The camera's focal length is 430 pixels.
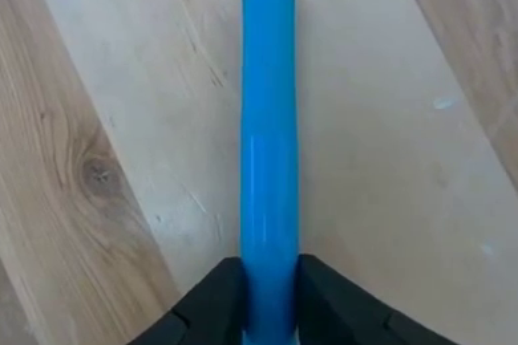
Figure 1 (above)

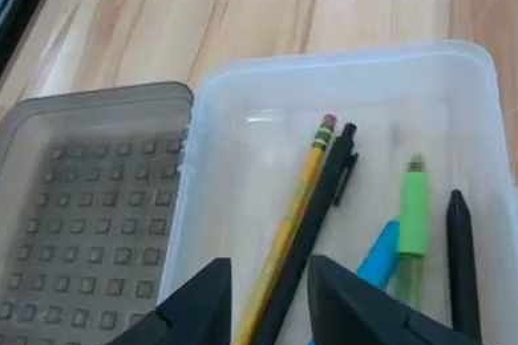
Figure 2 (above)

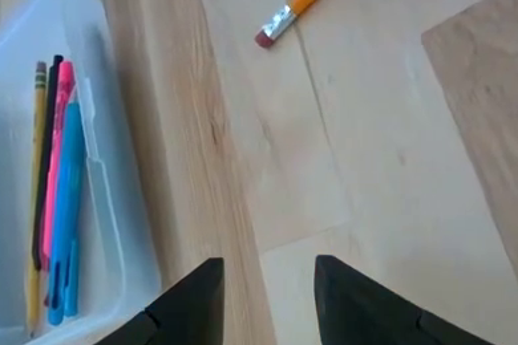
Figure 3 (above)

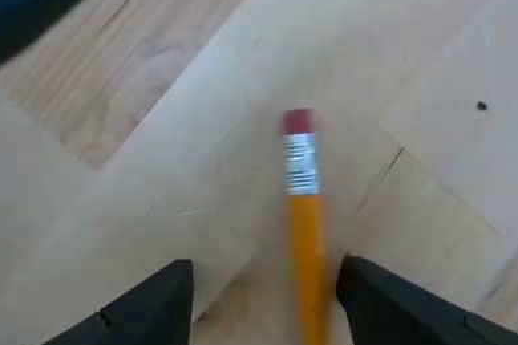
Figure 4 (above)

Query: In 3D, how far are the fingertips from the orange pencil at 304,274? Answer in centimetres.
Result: 1
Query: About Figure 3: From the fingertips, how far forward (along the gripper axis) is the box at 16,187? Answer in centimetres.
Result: 20
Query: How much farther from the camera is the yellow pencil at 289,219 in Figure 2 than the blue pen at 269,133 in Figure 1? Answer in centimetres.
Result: 10
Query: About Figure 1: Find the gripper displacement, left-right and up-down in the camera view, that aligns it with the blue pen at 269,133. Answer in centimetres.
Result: left by 0, up by 4
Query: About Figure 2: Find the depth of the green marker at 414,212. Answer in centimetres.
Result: 18
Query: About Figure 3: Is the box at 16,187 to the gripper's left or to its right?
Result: left
